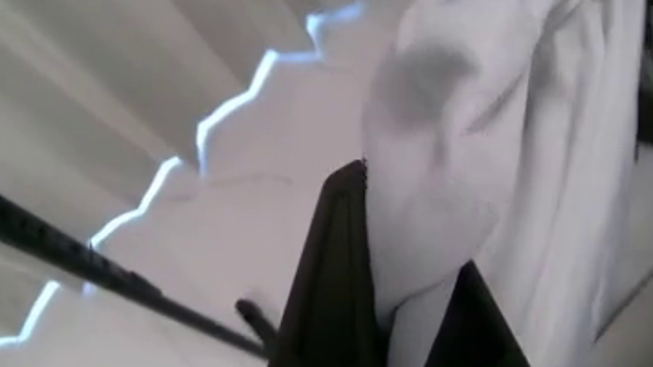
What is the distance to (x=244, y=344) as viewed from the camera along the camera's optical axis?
3.153 ft

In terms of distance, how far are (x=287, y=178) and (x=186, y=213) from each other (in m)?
0.27

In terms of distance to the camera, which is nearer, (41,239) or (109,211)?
(41,239)

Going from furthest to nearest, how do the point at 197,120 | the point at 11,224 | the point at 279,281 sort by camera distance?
1. the point at 197,120
2. the point at 279,281
3. the point at 11,224

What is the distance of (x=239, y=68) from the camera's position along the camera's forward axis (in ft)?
4.96

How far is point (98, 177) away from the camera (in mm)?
1403

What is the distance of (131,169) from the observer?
146.3 cm

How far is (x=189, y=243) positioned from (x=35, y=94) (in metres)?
0.47

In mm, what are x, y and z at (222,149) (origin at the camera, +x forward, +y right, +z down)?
(1513, -263, -85)

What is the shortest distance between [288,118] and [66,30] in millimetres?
540

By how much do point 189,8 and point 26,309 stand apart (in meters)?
0.84

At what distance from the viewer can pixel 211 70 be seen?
4.792ft

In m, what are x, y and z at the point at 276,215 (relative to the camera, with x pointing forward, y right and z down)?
(1.362, -0.116, 0.074)

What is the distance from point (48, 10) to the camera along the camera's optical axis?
112.9 centimetres

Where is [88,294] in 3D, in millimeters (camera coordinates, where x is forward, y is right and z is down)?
(1452, -585, 274)

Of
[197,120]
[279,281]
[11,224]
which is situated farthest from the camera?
[197,120]

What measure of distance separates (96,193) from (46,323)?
0.35 m

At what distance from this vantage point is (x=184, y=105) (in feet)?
4.81

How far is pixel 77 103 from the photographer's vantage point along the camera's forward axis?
127.4cm

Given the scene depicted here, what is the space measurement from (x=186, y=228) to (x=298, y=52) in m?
0.53

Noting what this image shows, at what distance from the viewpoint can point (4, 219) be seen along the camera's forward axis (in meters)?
0.58

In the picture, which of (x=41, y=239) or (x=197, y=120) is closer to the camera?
(x=41, y=239)
